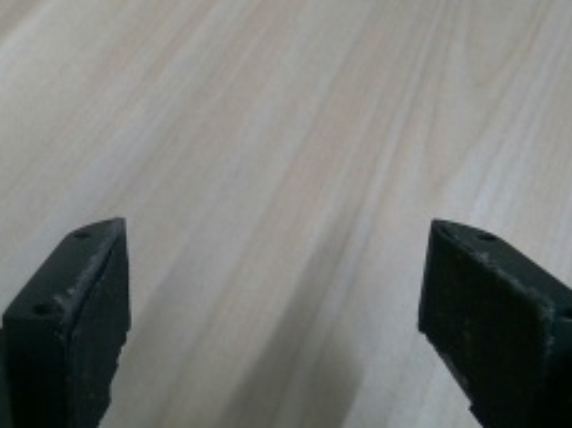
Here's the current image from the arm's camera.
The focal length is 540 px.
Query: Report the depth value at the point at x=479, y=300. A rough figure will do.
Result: Approx. 9 cm.
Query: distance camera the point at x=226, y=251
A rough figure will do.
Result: Approx. 13 cm.
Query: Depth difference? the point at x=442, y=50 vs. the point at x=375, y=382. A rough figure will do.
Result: Approx. 5 cm.
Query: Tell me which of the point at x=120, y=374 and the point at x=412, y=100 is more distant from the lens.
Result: The point at x=412, y=100.
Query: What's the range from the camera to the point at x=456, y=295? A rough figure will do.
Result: Approx. 9 cm.
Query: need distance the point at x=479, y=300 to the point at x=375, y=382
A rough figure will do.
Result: Approx. 5 cm.
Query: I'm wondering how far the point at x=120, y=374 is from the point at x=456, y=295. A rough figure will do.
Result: Approx. 7 cm.
